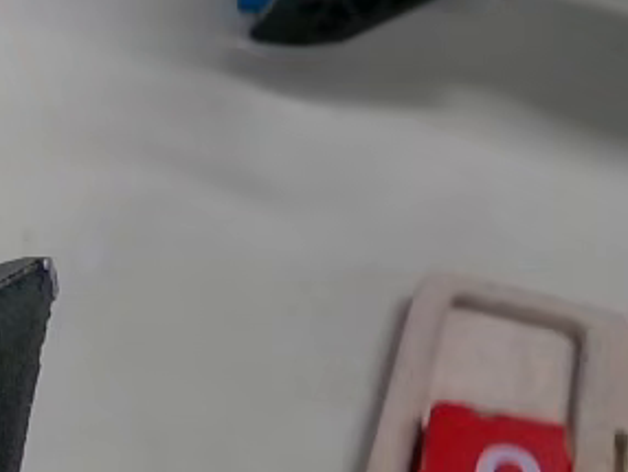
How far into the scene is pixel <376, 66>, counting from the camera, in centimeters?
25.7 cm
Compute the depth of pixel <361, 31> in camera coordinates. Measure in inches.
10.3 in
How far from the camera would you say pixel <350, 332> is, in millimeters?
202 mm
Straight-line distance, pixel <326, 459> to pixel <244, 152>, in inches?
3.5 in
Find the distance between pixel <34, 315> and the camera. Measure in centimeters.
9.5 cm
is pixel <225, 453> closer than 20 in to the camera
yes
